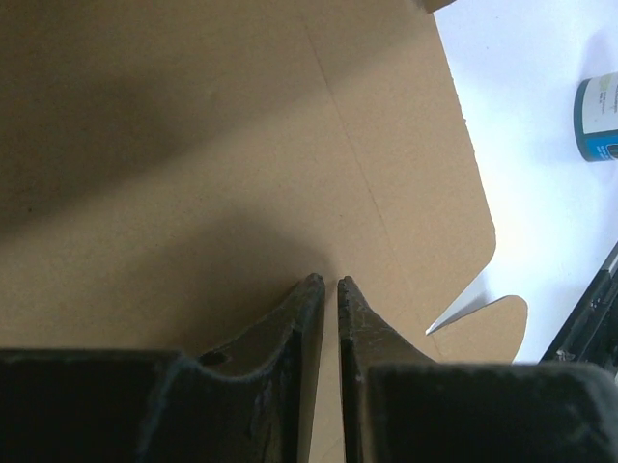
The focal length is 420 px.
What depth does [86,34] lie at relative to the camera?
109 millimetres

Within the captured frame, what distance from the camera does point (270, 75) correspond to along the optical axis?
0.141 metres

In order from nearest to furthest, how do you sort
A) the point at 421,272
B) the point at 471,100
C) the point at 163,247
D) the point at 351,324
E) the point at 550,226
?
the point at 351,324, the point at 163,247, the point at 421,272, the point at 471,100, the point at 550,226

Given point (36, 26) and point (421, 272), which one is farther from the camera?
point (421, 272)

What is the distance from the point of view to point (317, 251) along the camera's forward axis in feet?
0.506

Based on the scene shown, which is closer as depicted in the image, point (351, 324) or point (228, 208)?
point (351, 324)

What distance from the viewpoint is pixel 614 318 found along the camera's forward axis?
0.317 meters

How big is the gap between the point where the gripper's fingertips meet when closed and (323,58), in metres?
0.082

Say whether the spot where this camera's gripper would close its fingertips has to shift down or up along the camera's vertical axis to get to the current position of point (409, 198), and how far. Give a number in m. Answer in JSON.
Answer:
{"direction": "up", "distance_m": 0.033}

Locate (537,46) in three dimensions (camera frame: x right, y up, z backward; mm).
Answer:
(146, 118, -252)

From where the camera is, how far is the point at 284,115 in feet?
0.474

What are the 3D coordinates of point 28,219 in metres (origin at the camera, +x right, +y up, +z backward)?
(-0.067, 0.003, -0.105)

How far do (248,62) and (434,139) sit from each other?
0.096 m

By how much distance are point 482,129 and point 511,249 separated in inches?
2.95

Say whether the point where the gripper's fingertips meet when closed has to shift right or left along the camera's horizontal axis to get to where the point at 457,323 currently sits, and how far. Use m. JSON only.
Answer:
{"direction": "right", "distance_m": 0.068}

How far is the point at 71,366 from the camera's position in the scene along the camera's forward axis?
0.116 feet

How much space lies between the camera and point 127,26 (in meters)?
0.114

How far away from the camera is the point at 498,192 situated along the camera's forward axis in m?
0.229

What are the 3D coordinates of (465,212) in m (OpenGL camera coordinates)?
(0.081, 0.010, -0.207)

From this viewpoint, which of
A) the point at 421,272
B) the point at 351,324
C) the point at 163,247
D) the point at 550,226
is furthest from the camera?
the point at 550,226

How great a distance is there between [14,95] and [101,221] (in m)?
0.034

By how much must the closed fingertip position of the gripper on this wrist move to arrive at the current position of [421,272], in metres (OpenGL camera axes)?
(0.045, 0.000, -0.037)

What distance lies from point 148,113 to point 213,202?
0.031 meters

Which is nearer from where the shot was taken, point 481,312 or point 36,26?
point 36,26

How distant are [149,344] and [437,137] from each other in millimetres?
150

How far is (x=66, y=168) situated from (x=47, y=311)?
1.40 inches

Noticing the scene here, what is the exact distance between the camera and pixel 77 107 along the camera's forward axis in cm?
10.9
